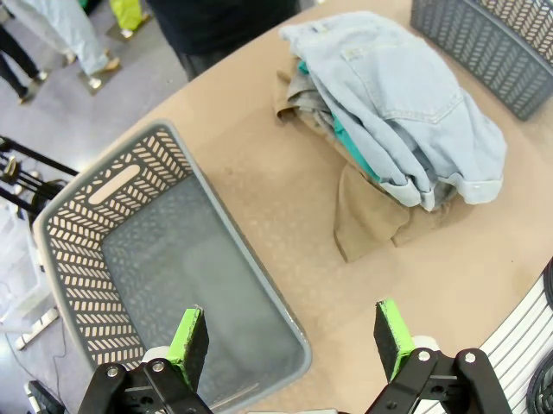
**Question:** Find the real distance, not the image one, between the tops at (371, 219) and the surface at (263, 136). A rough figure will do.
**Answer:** Approximately 19 centimeters

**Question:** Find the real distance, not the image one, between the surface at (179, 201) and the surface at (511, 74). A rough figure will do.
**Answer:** Approximately 53 centimeters

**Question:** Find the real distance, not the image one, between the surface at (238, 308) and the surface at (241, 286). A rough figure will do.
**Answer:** Approximately 3 centimeters

